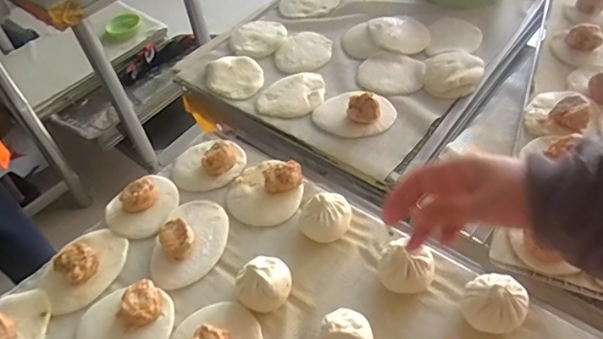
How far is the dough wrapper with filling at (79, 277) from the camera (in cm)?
54.4
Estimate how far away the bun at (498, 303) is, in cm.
45.3
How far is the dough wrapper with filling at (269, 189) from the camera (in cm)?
58.7
